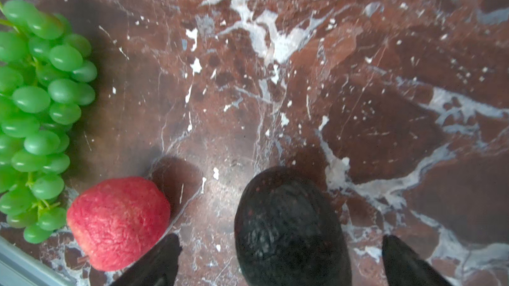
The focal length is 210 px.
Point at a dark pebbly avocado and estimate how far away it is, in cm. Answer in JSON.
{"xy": [290, 245], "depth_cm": 9.8}
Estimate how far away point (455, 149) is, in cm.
13.4
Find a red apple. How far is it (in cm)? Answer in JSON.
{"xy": [118, 216], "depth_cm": 13.2}
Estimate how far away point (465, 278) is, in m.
0.134
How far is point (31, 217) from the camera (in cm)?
18.8
